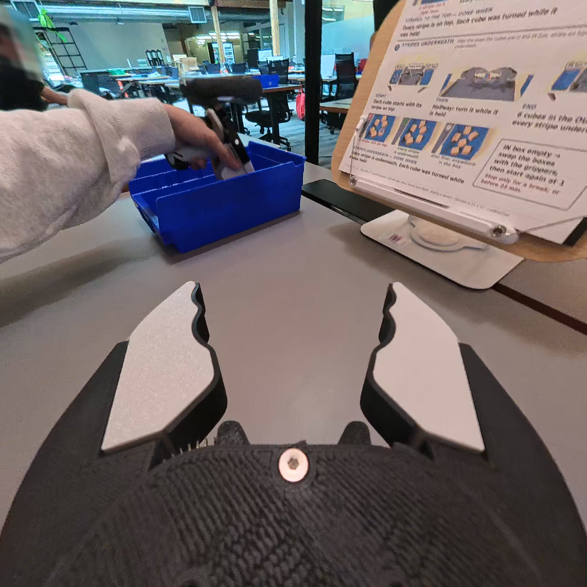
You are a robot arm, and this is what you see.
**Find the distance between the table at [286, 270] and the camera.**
I'd say 38.3 centimetres.

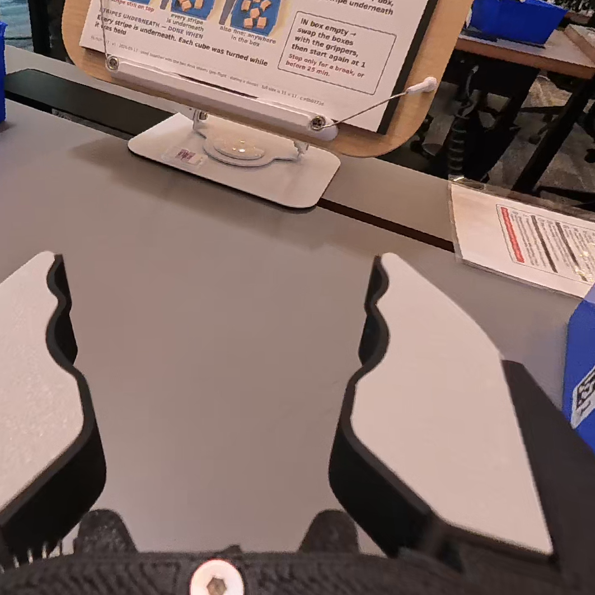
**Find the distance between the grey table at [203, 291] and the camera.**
I'd say 33.4 centimetres.

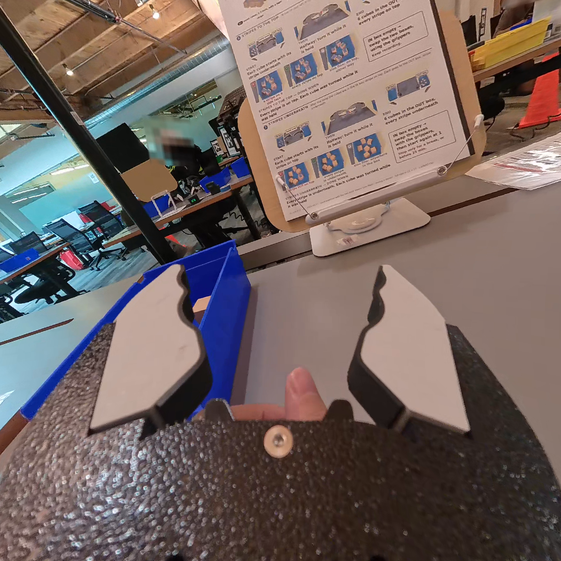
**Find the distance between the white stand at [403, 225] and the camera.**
I'd say 44.7 centimetres.

